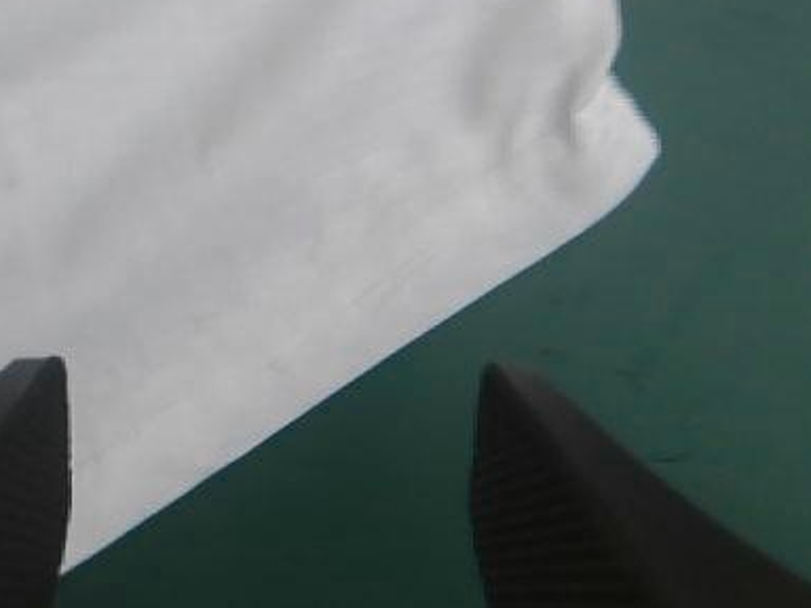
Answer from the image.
With 12 in more along my pointing direction, would I still be short of the T-shirt at pixel (176, 22)? Answer yes or no. -> no
Sideways move to line up with the T-shirt at pixel (176, 22), please. (in inches) Use signs: + is right. -> -0.8
